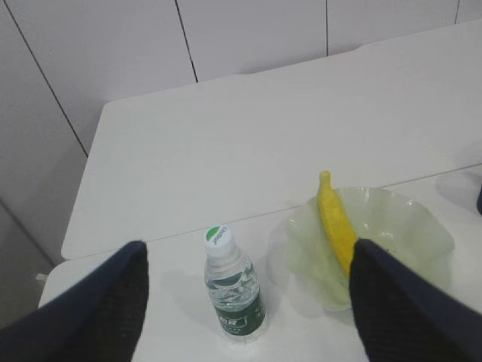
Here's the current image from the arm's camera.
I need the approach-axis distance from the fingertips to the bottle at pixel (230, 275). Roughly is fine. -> 0.23 m
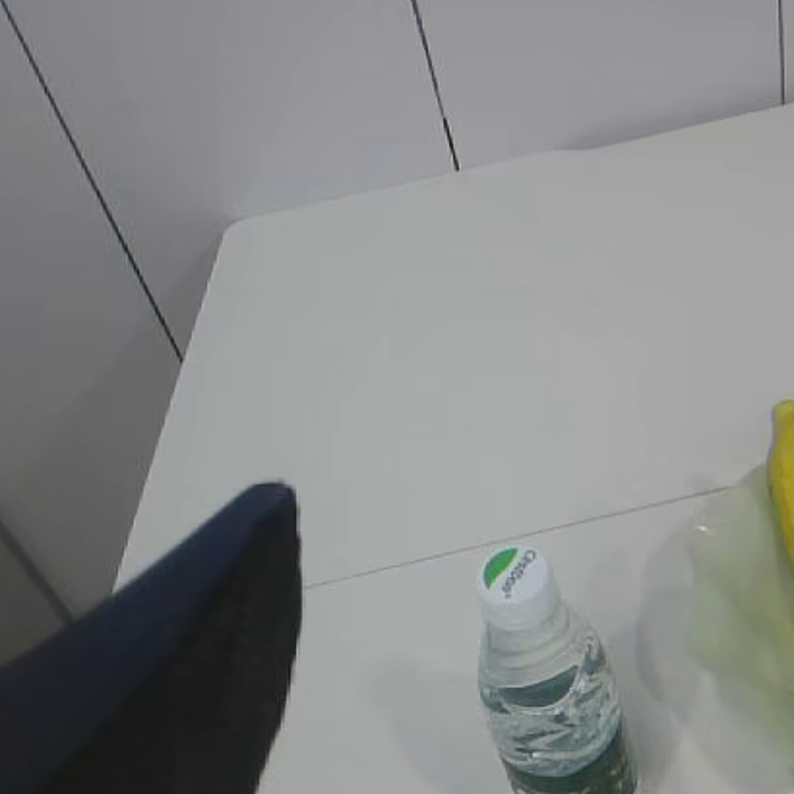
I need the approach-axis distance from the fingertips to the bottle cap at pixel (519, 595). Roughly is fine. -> 0.21 m
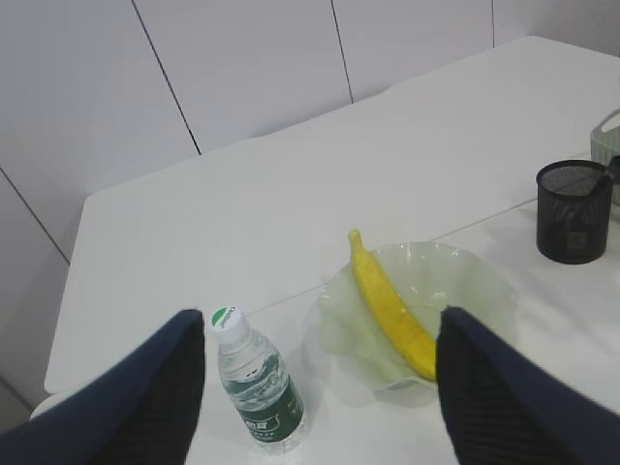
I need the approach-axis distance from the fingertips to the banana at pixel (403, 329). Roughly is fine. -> 0.35 m
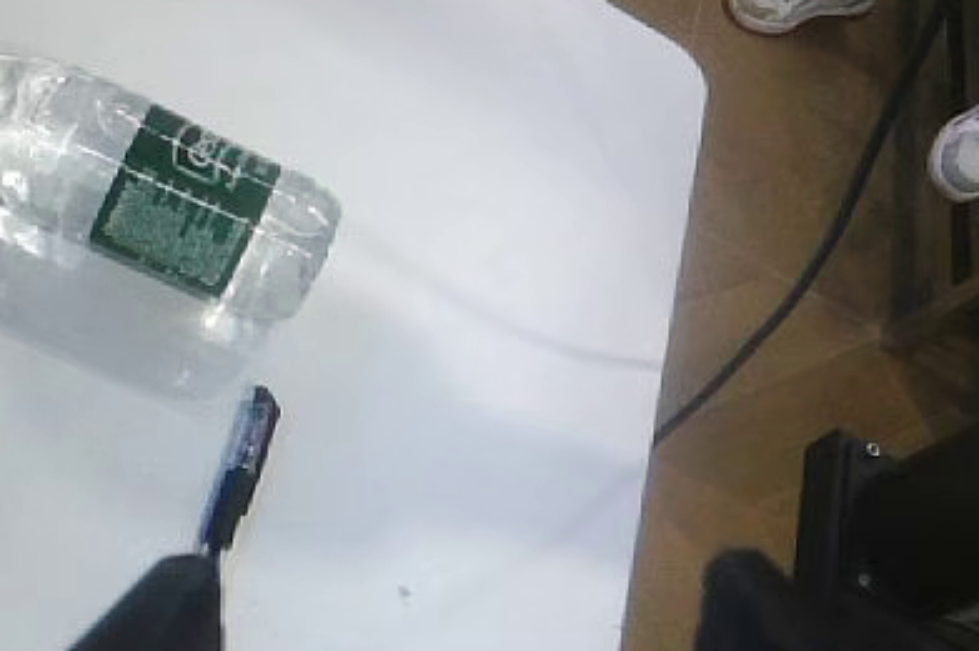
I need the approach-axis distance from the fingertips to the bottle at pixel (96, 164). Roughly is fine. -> 0.34 m
